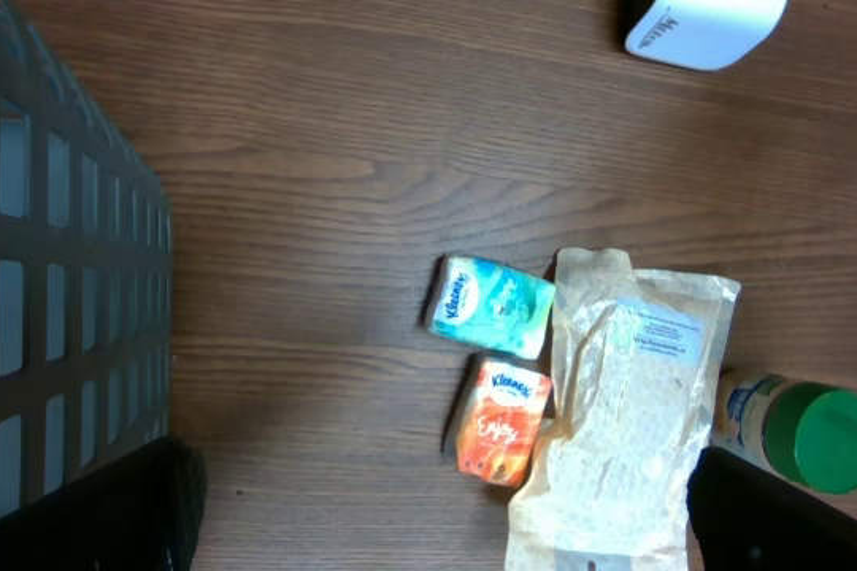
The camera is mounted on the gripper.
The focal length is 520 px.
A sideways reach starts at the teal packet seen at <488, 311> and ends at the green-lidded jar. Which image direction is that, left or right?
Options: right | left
right
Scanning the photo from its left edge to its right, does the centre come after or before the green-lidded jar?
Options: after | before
before
